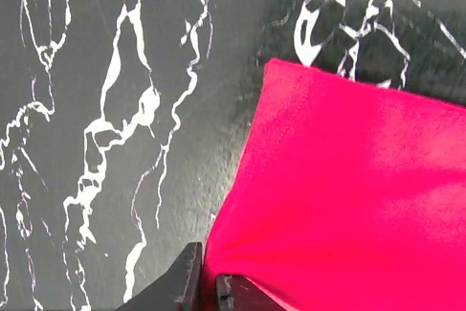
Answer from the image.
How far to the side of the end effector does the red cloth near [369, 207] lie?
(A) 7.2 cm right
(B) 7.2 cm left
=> A
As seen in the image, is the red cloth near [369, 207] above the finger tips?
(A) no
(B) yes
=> B
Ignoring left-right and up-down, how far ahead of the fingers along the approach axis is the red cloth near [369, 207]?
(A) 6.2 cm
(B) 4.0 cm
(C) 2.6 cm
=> C
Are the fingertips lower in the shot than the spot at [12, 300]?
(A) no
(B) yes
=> A
